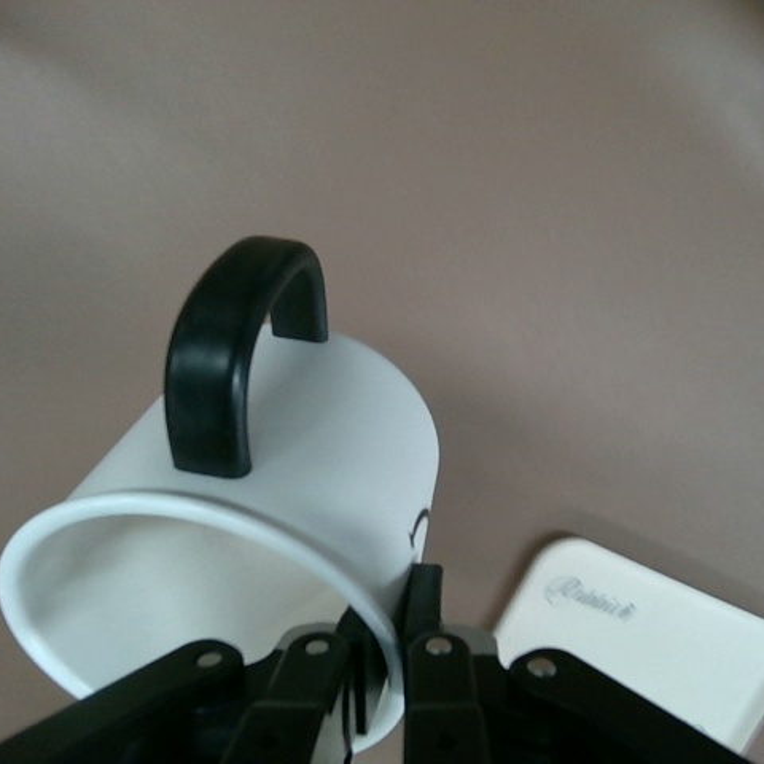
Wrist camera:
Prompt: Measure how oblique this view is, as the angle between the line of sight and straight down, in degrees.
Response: 15

